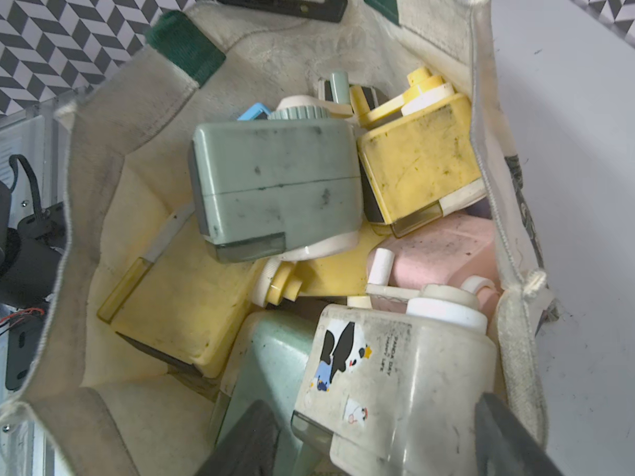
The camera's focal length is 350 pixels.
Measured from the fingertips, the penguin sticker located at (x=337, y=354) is 2 inches away.
